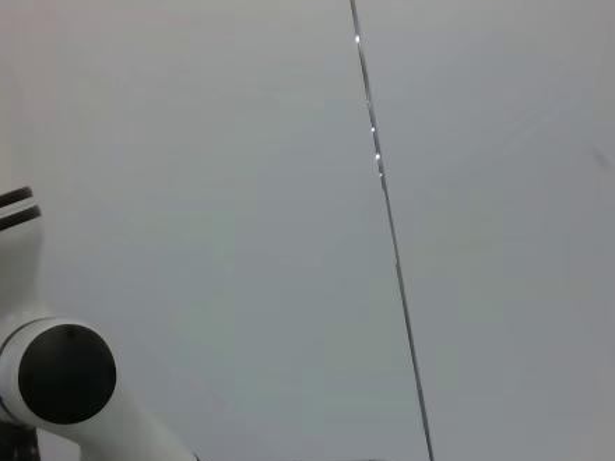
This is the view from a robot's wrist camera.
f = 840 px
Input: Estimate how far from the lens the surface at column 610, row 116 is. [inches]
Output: That's 36.9 inches.
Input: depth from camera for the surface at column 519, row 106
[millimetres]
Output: The surface at column 519, row 106 sits about 932 millimetres away.
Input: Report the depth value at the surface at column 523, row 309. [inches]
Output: It's roughly 36.1 inches from the lens.
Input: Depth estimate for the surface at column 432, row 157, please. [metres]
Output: I'd say 0.922 metres.
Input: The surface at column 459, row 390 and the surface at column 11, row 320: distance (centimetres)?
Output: It comes to 51.5 centimetres.
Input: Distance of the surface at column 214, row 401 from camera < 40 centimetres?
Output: No.
